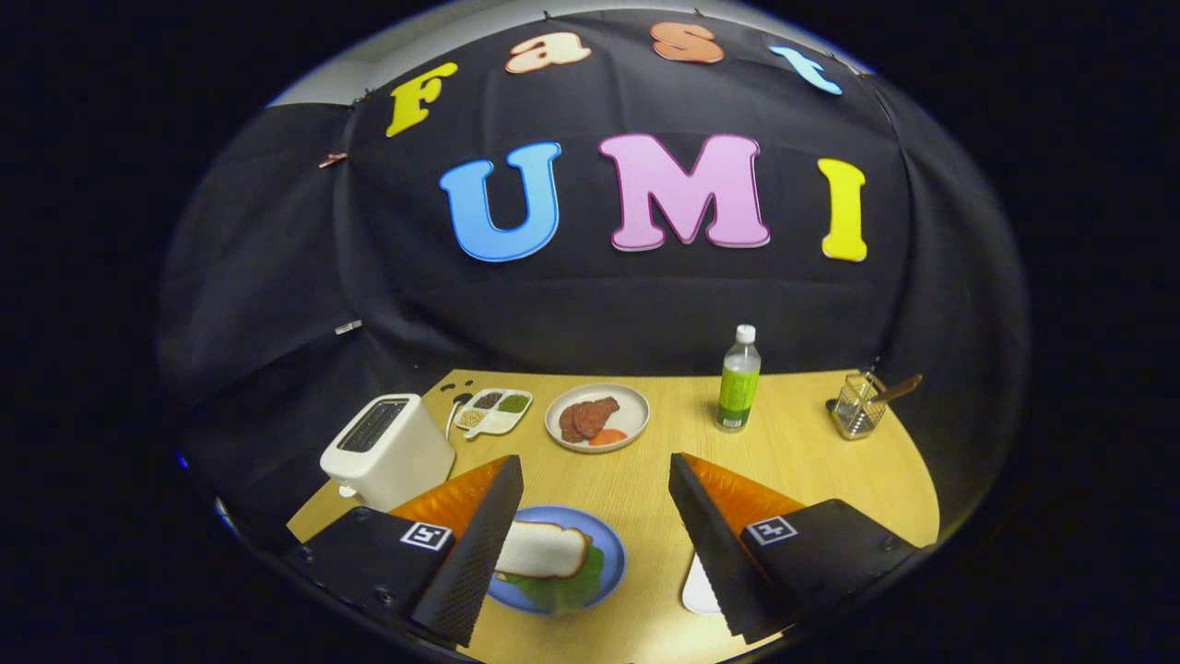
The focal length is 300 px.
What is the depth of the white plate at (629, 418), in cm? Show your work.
Physical span ≈ 20.1 cm
Edge pixels: (545, 418), (647, 418)
Span in the image = 647 - 545 = 102 px
Depth = focal length · physical span / span in the image = 300 · 20.1 / 102 = 59.1 cm
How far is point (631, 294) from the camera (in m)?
0.688
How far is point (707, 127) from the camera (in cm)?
46.8
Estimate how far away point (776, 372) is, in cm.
71.1
